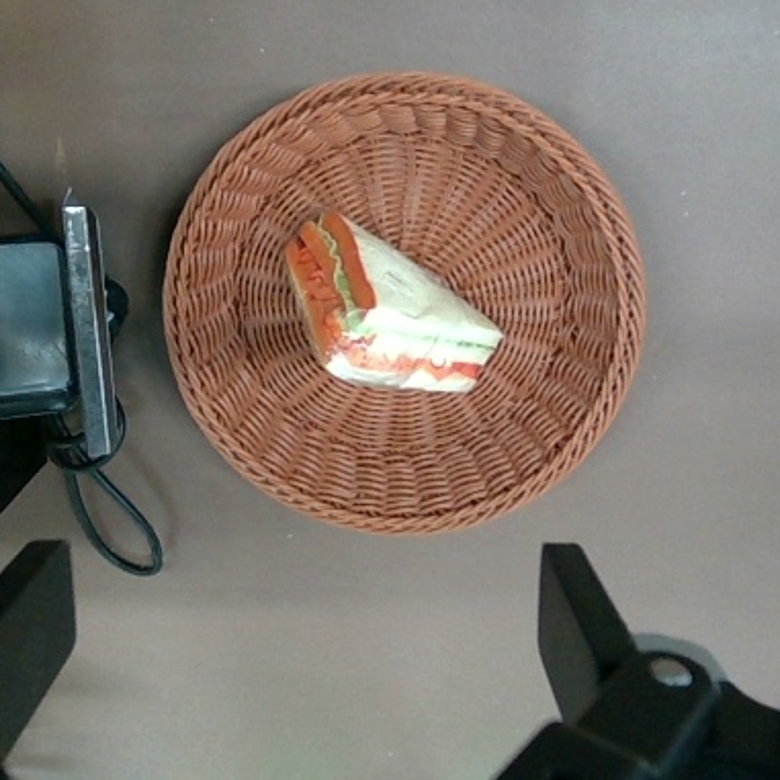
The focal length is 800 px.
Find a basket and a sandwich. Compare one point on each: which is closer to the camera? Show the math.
Basket: pixel (531, 164), depth ≈ 47.8 cm
Sandwich: pixel (400, 322), depth ≈ 41.4 cm
Compare the depths: 41.4 < 47.8
Closer: sandwich
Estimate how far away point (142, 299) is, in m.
0.543
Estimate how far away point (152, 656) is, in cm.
62.2
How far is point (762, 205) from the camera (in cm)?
51.5
